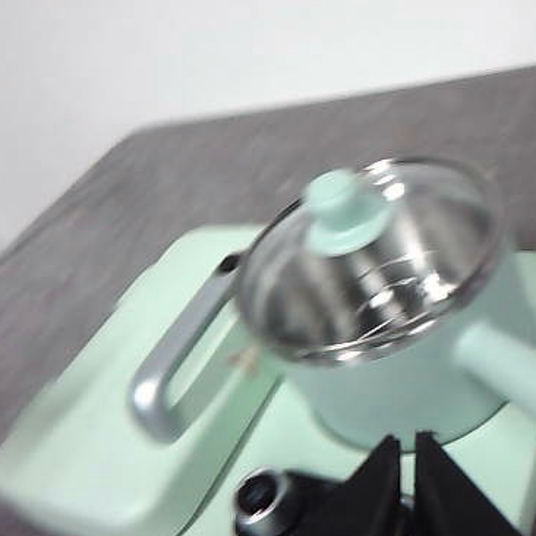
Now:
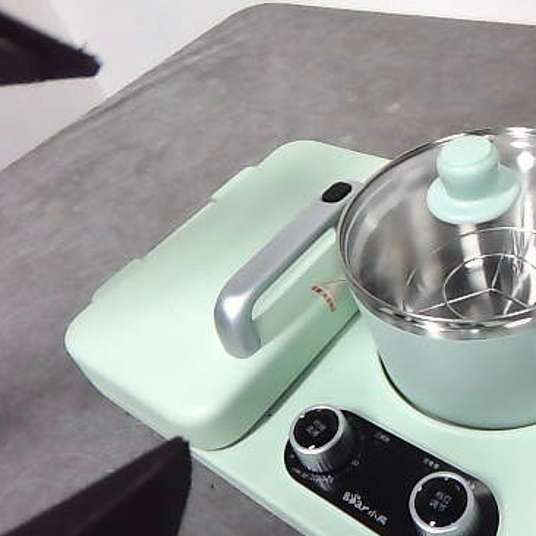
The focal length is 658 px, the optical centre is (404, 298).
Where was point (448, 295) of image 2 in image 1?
[362, 330]
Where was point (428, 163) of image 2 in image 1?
[307, 213]
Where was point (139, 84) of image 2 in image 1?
[35, 225]
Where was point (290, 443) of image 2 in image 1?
[237, 516]
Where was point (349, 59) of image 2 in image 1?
[236, 154]
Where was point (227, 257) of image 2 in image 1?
[140, 354]
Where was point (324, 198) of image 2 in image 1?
[219, 271]
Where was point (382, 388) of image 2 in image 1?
[320, 439]
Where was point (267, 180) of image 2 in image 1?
[168, 274]
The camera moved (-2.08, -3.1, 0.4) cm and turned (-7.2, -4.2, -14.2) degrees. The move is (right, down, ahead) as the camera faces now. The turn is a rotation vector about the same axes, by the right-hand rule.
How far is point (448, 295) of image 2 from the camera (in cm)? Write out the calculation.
In image 1: (362, 330)
Lens distortion: small
Corrected for the turn = (362, 330) rotated by (7.2, 4.2, 14.2) degrees = (413, 243)
Shift in y = 243 - 295 = -52 px
Pixels from centre = 243 - 298 = -55 px
Depth = (focal length * move down - pixels from centre * move ahead) / shift = (658 * (-3.1) - (-55) * 0.4) / (-52) = (-2039.8 - (-22)) / (-52) = -2017.8 / (-52) = 38.8 cm
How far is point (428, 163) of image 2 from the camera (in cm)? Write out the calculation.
In image 1: (307, 213)
Lens distortion: small
Corrected for the turn = (307, 213) rotated by (7.2, 4.2, 14.2) degrees = (388, 113)
Shift in y = 113 - 163 = -50 px
Pixels from centre = 113 - 298 = -185 px
Depth = (focal length * move down - pixels from centre * move ahead) / shift = (658 * (-3.1) - (-185) * 0.4) / (-50) = (-2039.8 - (-74)) / (-50) = -1965.8 / (-50) = 39.3 cm
